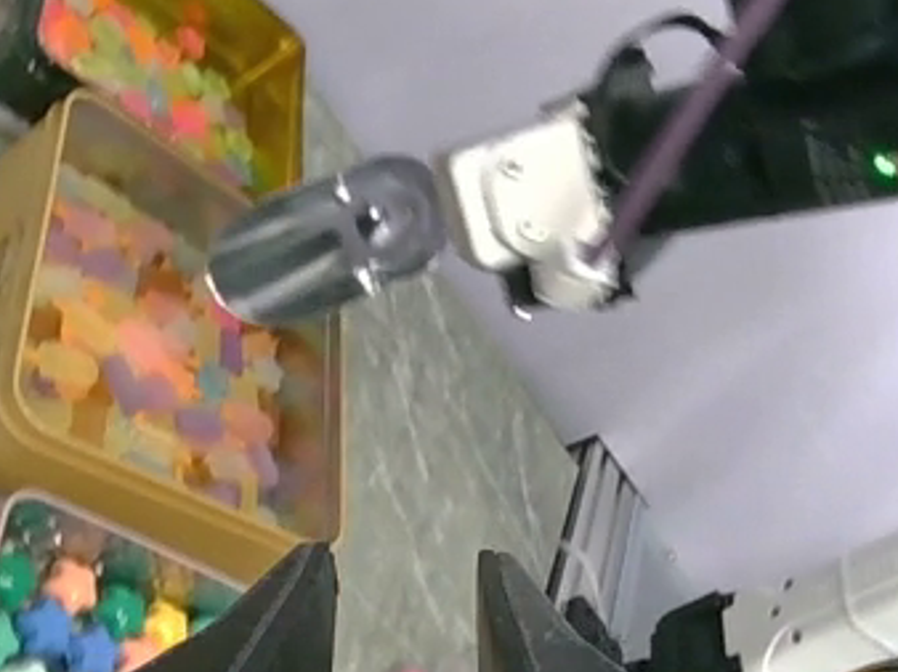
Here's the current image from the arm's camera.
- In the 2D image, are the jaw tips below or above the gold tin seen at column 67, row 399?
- below
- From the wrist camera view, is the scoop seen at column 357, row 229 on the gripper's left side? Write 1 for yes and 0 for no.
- 1
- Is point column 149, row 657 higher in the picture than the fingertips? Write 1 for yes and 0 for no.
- 0
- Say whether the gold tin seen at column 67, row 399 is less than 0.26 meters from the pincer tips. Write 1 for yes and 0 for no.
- 0
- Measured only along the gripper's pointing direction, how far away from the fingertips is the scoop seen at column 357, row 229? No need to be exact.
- 11 inches
